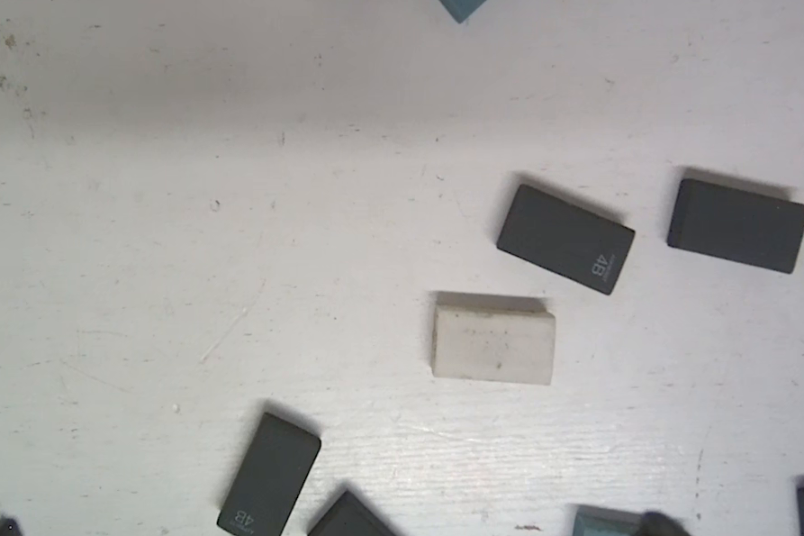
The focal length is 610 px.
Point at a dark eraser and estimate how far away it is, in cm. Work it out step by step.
Location: (576, 244)
Edge pixels: (507, 214), (622, 263)
Span in the image = sqrt((622 - 507)^2 + (263 - 214)^2) = 125 px
True span ≈ 4.5 cm
Depth = focal length * true span / span in the image = 610 * 4.5 / 125 = 22.0 cm
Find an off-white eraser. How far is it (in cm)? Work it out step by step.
Location: (492, 345)
Edge pixels: (434, 339), (554, 348)
Span in the image = sqrt((554 - 434)^2 + (348 - 339)^2) = 120 px
True span ≈ 4.5 cm
Depth = focal length * true span / span in the image = 610 * 4.5 / 120 = 22.9 cm
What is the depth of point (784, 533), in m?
0.239
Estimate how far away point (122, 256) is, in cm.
23.7
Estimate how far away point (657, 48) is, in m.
0.229
